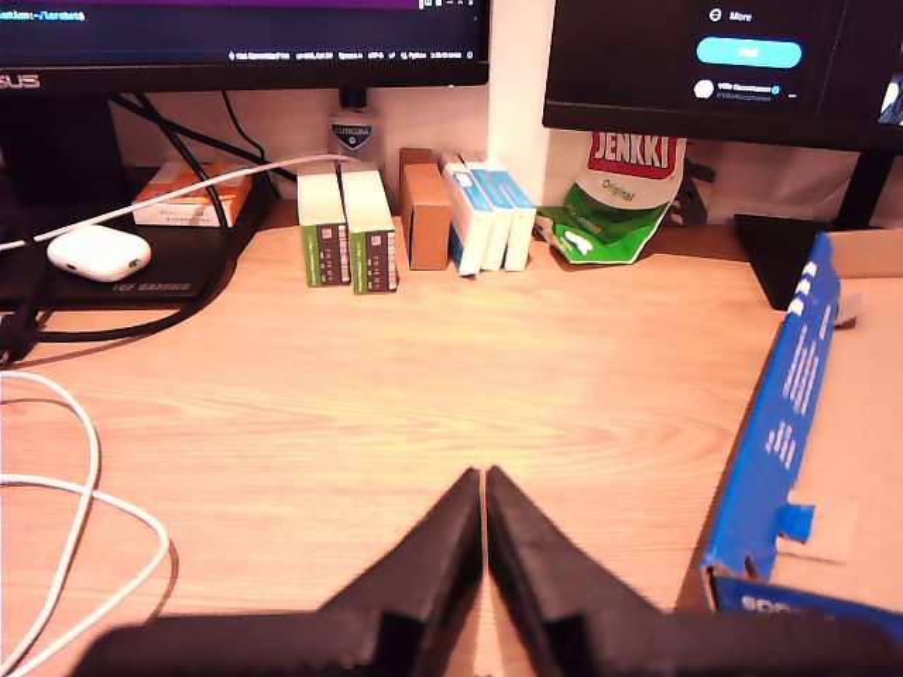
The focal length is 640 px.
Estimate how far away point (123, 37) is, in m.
0.42
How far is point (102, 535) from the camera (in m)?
0.27
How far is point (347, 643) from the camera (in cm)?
5.5
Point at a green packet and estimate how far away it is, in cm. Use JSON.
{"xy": [615, 205], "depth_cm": 55.8}
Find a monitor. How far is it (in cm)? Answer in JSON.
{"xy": [759, 71], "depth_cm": 43.1}
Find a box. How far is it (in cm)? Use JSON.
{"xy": [320, 212], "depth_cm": 46.0}
